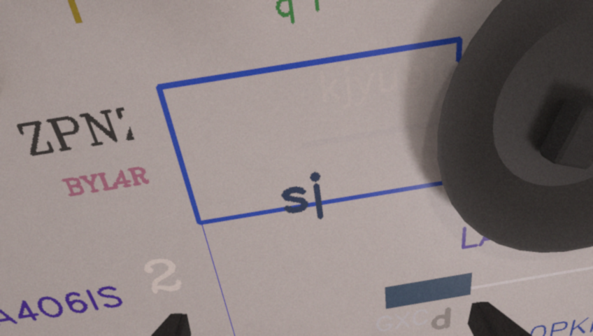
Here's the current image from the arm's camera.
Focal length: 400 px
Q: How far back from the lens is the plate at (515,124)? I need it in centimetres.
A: Looks like 24.5 cm.
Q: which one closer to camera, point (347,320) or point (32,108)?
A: Point (32,108), by the look of it.
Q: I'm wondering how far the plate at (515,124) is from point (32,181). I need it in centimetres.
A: It's about 29.4 cm.
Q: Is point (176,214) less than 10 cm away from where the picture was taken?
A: no
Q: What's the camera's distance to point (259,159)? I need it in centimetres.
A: Close to 24.4 cm.
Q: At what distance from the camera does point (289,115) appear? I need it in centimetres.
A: 23.4 cm.
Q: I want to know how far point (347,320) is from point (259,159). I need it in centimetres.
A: Around 15.5 cm, point to point.
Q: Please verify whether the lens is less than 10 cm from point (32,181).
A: no
